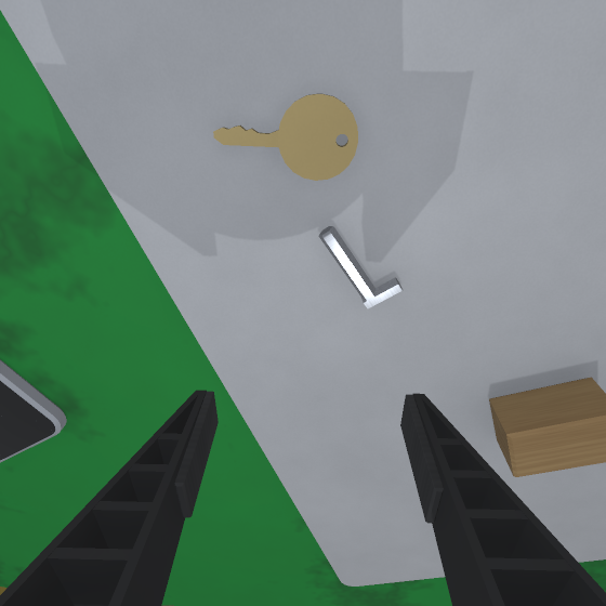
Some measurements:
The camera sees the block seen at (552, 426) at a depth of 6.3 inches.
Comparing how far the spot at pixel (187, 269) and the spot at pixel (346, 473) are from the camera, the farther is the spot at pixel (346, 473).
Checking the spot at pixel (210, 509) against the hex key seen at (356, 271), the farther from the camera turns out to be the spot at pixel (210, 509).
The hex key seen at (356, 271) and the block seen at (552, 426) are 4.1 inches apart.
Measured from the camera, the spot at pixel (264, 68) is 4.7 inches away.
